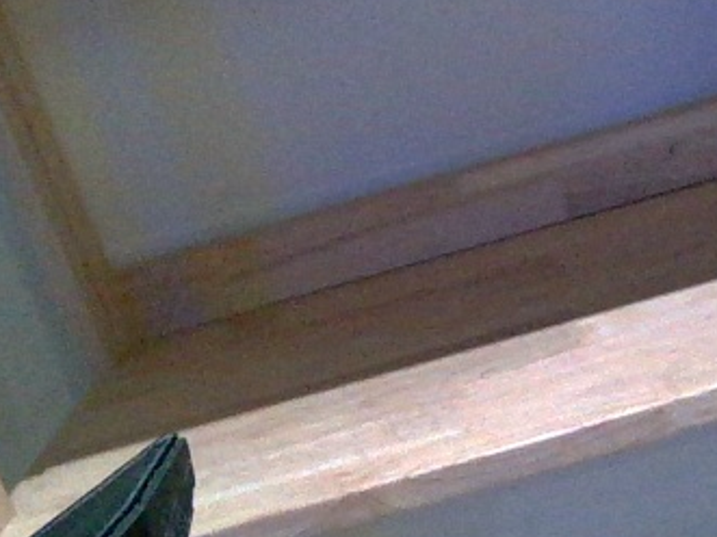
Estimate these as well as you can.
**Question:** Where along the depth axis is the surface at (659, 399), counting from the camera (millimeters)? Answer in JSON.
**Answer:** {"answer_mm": 367}

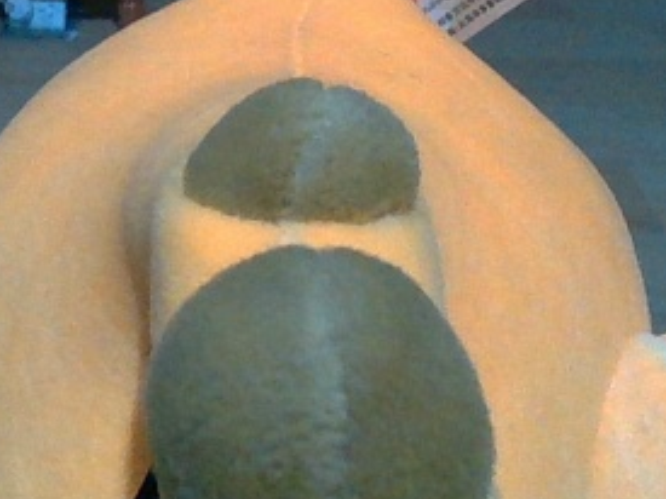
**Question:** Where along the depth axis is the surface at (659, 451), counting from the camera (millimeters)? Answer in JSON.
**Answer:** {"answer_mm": 141}

